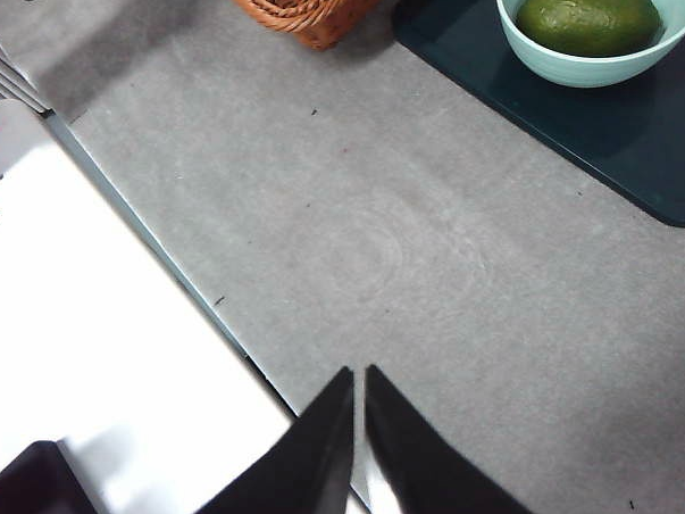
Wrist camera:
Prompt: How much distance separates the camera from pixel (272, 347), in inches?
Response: 13.3 inches

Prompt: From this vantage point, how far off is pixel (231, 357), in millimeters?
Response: 341 millimeters

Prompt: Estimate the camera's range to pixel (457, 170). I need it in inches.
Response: 13.8 inches

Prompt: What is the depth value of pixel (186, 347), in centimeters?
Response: 35.1 centimeters

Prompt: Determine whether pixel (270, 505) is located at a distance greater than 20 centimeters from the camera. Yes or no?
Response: No

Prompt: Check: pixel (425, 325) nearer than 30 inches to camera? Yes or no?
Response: Yes

